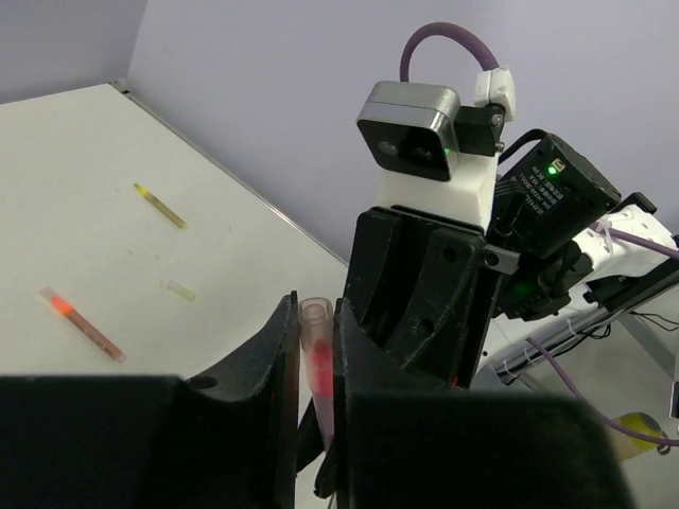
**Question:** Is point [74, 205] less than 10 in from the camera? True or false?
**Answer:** false

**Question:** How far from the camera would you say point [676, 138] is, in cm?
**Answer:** 62.9 cm

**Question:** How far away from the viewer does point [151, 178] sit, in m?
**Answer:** 0.685 m

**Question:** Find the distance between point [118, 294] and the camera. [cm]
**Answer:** 52.2 cm

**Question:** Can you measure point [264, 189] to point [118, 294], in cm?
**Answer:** 41.9 cm

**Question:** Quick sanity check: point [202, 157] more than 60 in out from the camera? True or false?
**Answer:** false

